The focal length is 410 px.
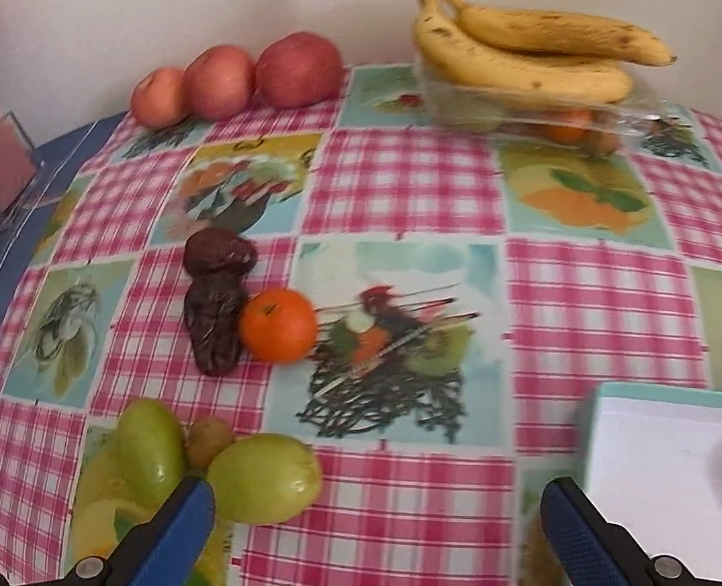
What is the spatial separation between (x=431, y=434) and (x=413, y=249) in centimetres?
10.6

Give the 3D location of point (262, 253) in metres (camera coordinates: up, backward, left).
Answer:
(0.026, -0.252, 0.061)

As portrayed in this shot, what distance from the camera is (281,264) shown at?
0.805 ft

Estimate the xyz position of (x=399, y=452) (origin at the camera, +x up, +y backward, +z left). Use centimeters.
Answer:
(-7.2, -17.7, -1.7)

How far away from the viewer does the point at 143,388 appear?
0.704 ft

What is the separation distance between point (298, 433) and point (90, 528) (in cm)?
14.2

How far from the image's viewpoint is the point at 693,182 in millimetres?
255

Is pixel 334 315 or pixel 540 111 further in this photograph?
pixel 540 111

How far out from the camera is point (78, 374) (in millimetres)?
228

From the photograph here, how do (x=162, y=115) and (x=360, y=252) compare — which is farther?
(x=162, y=115)

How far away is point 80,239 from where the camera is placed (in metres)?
0.304

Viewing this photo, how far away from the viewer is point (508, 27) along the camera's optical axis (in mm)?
245

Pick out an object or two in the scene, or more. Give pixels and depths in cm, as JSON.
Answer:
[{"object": "small brown fruit", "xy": [209, 437], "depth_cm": 17.0}, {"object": "orange", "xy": [279, 324], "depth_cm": 19.0}, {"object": "white tray", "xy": [704, 501], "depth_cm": 13.2}]

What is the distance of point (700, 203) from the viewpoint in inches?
9.33

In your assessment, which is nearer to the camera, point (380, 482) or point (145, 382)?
point (380, 482)

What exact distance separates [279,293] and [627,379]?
0.605 ft

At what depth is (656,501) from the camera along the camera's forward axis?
0.140m

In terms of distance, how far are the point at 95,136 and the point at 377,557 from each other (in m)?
0.560
